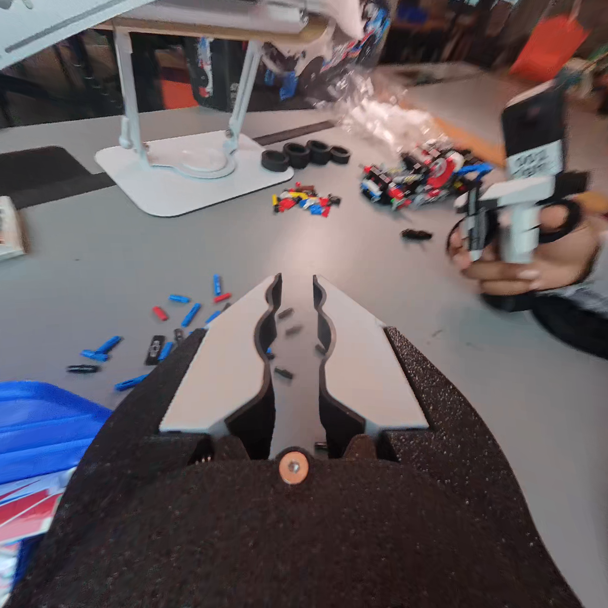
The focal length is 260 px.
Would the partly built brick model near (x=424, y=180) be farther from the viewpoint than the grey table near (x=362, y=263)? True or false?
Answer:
True
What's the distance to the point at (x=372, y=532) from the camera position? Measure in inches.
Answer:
1.7 in
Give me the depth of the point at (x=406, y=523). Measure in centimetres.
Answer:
4.4 cm
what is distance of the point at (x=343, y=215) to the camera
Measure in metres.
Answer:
0.358 m
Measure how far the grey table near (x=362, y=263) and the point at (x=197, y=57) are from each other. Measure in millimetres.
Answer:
465 mm
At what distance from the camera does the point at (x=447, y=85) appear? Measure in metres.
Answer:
0.902 m
